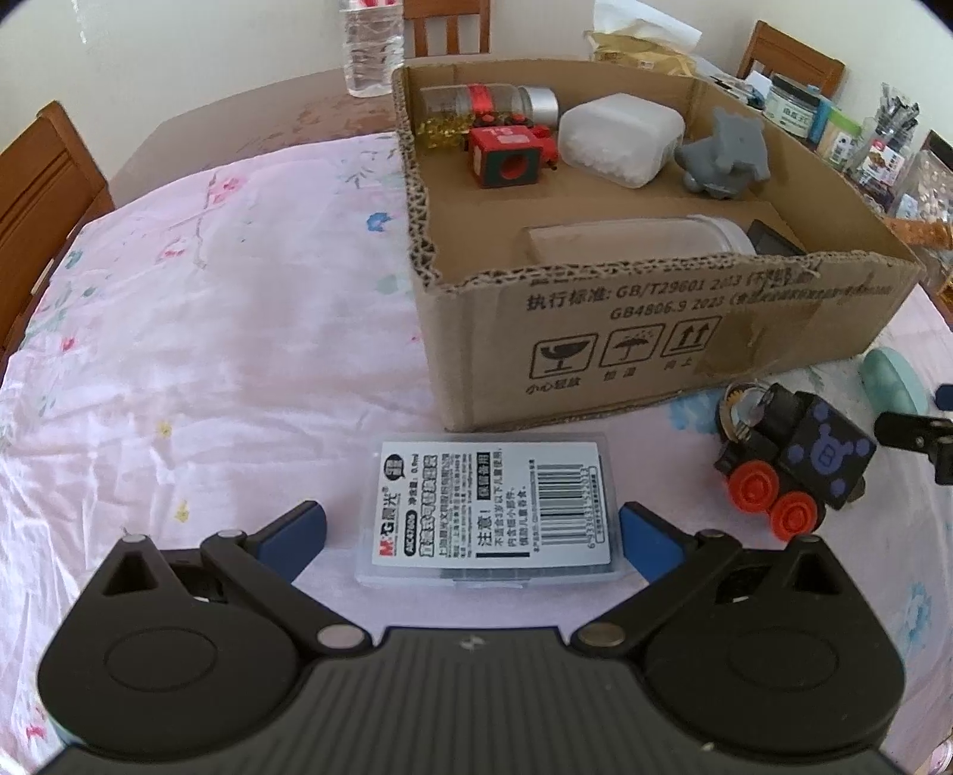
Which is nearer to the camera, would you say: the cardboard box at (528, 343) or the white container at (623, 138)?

cardboard box

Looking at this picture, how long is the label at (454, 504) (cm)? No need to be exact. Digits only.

8

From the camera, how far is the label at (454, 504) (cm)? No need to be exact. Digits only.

14

